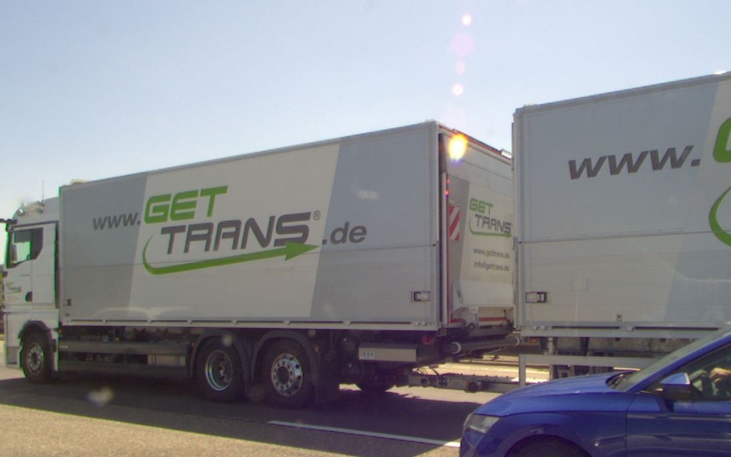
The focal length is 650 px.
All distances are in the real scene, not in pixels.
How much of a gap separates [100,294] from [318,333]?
4831 millimetres

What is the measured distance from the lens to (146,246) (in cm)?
1133

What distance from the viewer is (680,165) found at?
6347 mm

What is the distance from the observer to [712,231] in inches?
240

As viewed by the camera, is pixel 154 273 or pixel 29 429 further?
pixel 154 273

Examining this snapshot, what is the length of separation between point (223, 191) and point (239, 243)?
963mm

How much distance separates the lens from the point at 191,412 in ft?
30.7

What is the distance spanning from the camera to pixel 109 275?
11831 millimetres

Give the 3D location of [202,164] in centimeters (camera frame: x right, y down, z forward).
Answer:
(-251, -92, 1061)

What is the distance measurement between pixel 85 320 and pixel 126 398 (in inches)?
86.7

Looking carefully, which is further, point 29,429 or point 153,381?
point 153,381

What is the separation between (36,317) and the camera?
1329 centimetres

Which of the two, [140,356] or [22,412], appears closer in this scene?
[22,412]

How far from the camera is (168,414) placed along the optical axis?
913 centimetres

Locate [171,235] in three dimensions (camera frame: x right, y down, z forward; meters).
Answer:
(-3.11, 0.14, 11.01)

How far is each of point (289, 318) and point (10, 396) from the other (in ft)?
17.1

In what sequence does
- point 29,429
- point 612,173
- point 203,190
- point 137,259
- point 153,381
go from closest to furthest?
point 612,173 → point 29,429 → point 203,190 → point 137,259 → point 153,381

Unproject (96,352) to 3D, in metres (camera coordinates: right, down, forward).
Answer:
(-4.93, 2.21, 12.39)

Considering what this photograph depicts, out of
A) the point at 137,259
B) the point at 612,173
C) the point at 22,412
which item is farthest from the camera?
the point at 137,259

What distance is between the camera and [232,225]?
1017 cm

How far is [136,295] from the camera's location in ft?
37.4

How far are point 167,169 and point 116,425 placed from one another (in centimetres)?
423

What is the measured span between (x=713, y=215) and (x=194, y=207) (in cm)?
767
